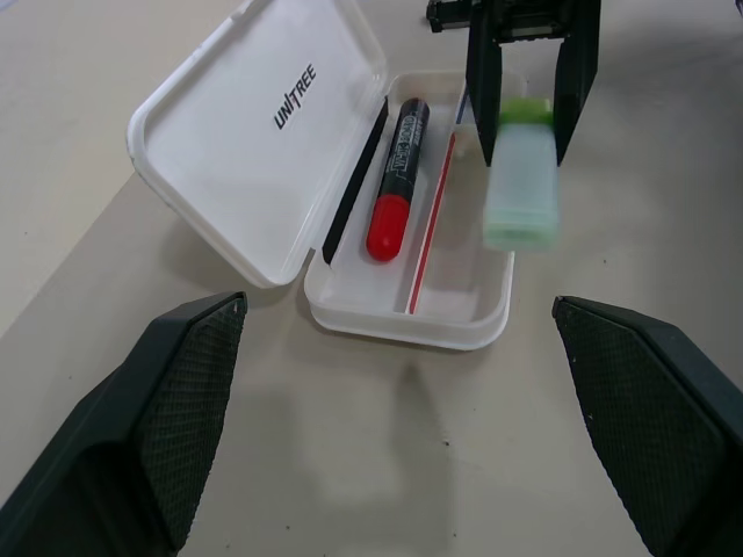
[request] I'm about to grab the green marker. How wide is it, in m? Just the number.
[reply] 0.024
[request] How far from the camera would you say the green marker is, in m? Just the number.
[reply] 0.165
